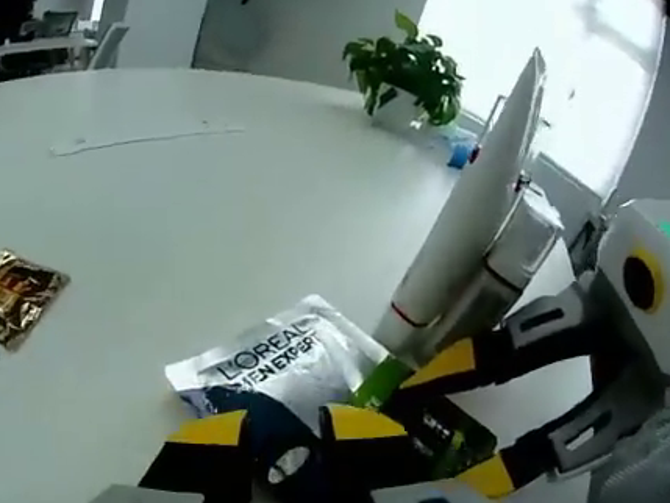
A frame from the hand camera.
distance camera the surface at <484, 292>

16.4 centimetres

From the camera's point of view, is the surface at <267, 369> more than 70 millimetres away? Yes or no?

yes

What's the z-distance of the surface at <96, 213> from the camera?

20.4 centimetres

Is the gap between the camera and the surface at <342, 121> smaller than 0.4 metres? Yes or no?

no

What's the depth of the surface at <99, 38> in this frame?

187.8 centimetres

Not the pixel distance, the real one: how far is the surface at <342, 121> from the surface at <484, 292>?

68.9 centimetres

